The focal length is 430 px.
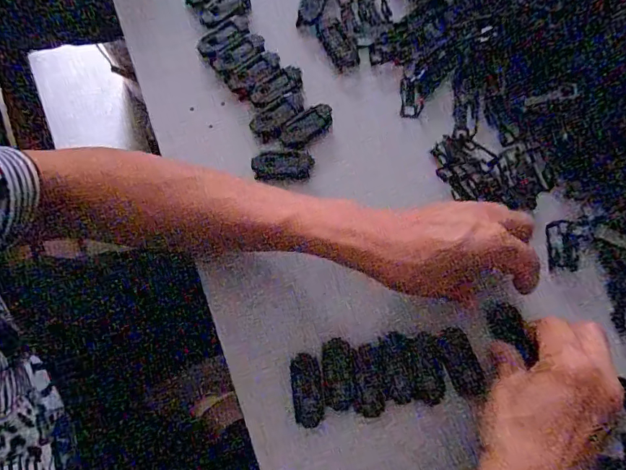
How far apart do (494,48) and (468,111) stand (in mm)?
58

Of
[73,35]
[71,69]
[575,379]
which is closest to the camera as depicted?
[575,379]

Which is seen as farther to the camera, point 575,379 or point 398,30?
point 398,30

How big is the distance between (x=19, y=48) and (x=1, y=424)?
2.031 ft

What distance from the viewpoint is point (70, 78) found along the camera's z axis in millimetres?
884

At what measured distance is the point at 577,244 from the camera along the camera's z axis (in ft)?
1.182

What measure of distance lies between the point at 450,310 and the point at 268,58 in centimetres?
25.8

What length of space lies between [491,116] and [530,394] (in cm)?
22.7

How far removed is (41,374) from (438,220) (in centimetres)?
27.9

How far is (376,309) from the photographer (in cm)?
32.7

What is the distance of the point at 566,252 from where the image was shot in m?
0.359

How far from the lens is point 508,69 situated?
0.376 m

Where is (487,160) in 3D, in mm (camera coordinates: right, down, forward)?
(149, -63, 376)

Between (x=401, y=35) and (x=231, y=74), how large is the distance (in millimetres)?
158

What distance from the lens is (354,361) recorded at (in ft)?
1.076

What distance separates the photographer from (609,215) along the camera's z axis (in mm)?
360

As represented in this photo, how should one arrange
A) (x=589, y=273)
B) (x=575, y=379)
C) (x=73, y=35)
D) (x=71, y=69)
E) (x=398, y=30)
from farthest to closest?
(x=71, y=69) > (x=73, y=35) > (x=398, y=30) > (x=589, y=273) > (x=575, y=379)

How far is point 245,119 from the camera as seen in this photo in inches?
14.59

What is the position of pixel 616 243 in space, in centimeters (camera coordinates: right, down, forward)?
(24.4, 0.7, 35.8)

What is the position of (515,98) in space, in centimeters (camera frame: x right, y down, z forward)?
(17.0, -11.5, 37.3)

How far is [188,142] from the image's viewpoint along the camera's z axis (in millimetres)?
368

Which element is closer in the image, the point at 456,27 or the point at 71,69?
the point at 456,27
